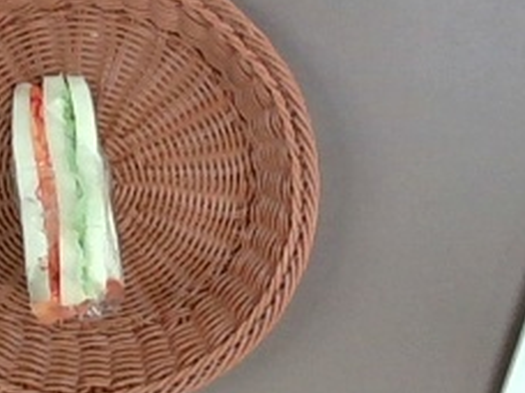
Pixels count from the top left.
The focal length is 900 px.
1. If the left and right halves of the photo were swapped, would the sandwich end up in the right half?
yes
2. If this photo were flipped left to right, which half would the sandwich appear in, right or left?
right
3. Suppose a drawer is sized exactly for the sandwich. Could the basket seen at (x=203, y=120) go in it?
no
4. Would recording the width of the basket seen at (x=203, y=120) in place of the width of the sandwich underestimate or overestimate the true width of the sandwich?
overestimate
